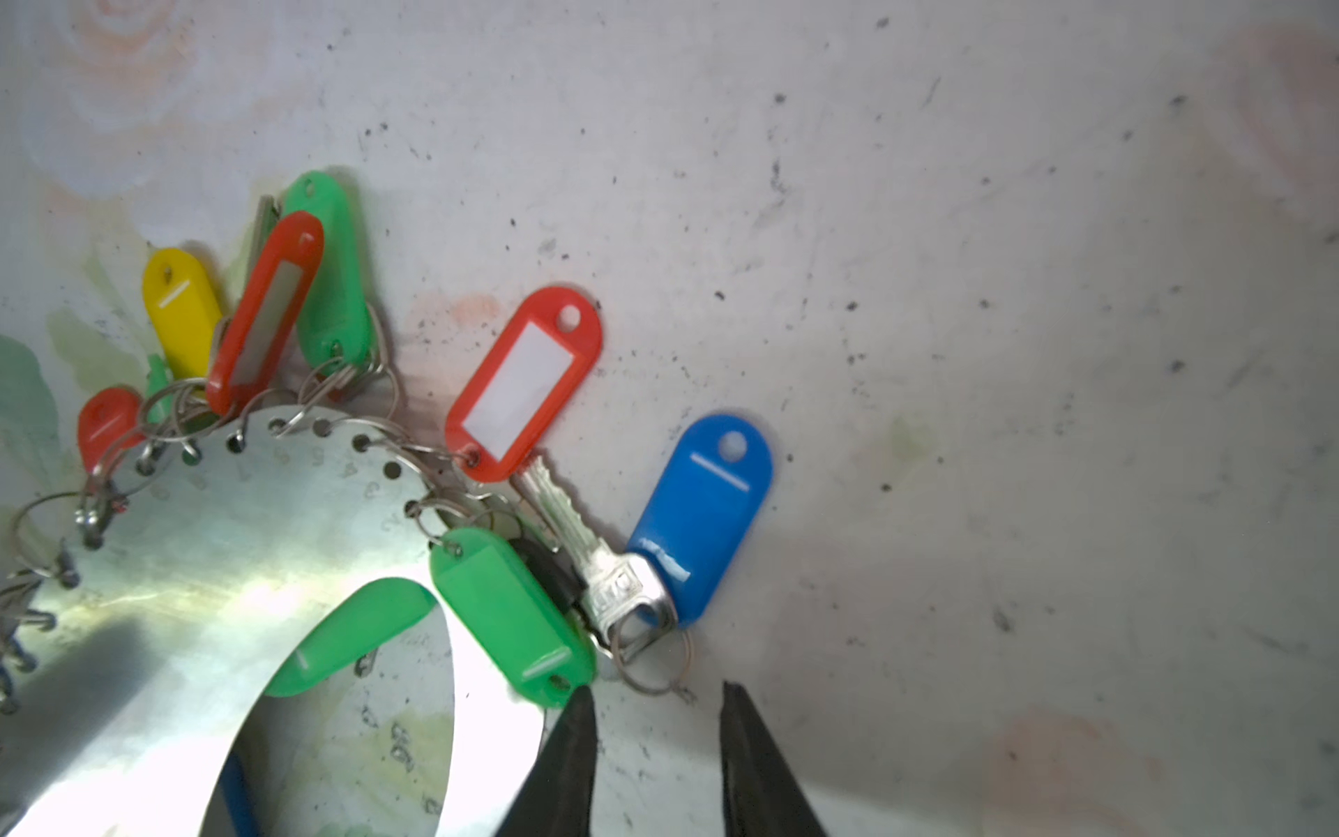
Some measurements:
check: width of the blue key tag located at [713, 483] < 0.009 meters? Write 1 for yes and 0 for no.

0

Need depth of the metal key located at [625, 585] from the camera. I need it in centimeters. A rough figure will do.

Roughly 11 centimeters from the viewpoint.

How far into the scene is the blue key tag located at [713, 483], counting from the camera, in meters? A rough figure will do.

0.10 meters or so.

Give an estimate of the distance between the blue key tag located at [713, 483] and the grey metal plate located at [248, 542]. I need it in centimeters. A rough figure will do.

Close to 11 centimeters.

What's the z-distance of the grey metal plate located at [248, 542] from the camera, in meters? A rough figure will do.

About 0.11 meters.

